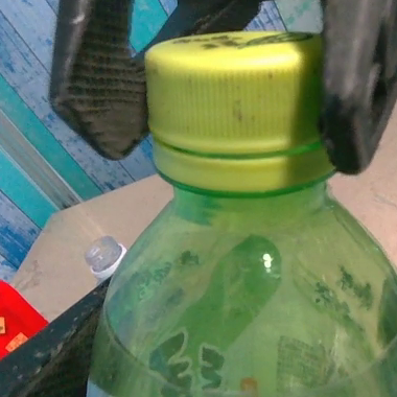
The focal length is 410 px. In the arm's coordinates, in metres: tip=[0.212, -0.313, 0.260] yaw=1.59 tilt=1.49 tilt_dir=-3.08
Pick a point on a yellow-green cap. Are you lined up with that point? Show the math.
Yellow-green cap: pixel (233, 105)
Spot straight below the gripper: (257, 294)
Gap right in the image ≈ 0.022 m, after correcting for the viewing angle (in raw pixels, the point is left of the landing spot)
Gap up in the image ≈ -0.011 m, after correcting for the viewing angle (in raw pixels, the point is above the landing spot)
Image right, in the arm's axes = (cos(yaw), sin(yaw)) = (cos(1.59), sin(1.59)) = (-0.019, 1.000)
Image up, in the arm's axes = (-sin(yaw), cos(yaw)) = (-1.000, -0.019)
Move = gap right × image right + gap up × image up = 0.022 × (-0.019, 1.000) + (-0.011) × (-1.000, -0.019) = (0.011, 0.022) m
Goal = tip + move = (0.212, -0.313) + (0.011, 0.022) = (0.223, -0.291) m
Length of the move = √(0.011² + 0.022²) = 0.025 m
Lined up (within 0.02 m)? 0.025 ≥ 0.02, so no
